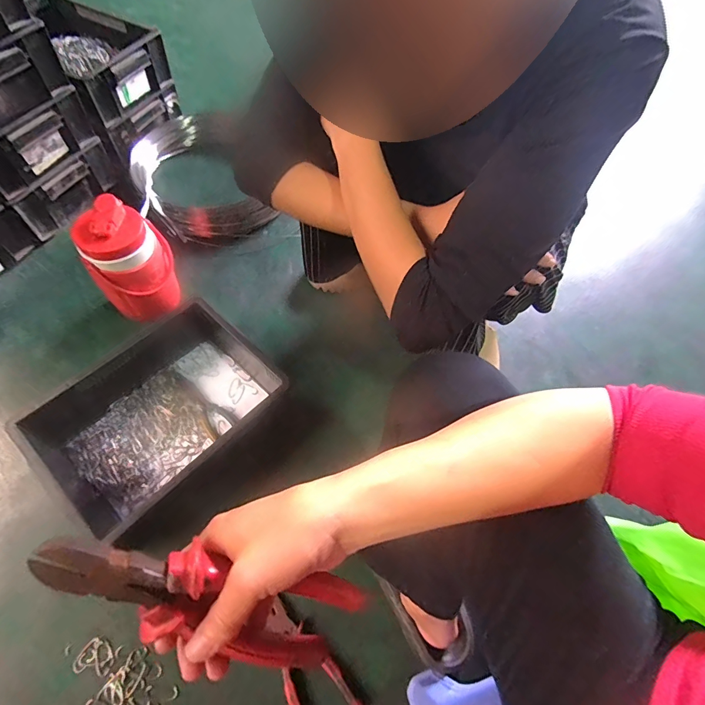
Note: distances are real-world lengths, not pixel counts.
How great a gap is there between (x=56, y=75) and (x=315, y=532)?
100.1 cm

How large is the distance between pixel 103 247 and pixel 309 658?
26.18 inches

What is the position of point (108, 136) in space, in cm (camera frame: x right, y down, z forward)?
(-55.9, -49.4, 92.9)

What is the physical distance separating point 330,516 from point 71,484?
1.891ft

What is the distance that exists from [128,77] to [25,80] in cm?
24.3

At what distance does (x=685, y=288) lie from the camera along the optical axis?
94.8cm

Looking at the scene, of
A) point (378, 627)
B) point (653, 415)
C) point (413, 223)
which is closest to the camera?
point (653, 415)

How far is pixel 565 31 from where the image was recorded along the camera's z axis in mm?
337

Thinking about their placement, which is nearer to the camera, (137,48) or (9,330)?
(9,330)

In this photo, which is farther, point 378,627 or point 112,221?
point 112,221

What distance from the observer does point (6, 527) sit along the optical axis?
0.619 meters

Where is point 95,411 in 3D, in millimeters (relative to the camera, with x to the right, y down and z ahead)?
(-437, 100, 691)

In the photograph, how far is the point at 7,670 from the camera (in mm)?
545

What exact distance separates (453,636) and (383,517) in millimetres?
413

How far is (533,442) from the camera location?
0.264 meters

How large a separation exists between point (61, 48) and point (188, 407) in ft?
2.841

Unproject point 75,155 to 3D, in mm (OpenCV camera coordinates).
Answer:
(-594, -421, 871)

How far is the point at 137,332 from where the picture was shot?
0.761 m

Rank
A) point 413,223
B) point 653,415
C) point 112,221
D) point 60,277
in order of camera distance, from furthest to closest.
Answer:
point 60,277 > point 112,221 > point 413,223 > point 653,415

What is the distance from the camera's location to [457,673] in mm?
536

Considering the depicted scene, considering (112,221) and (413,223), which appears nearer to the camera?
(413,223)

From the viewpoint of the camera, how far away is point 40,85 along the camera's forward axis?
758 mm

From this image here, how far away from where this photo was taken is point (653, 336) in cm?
86.6
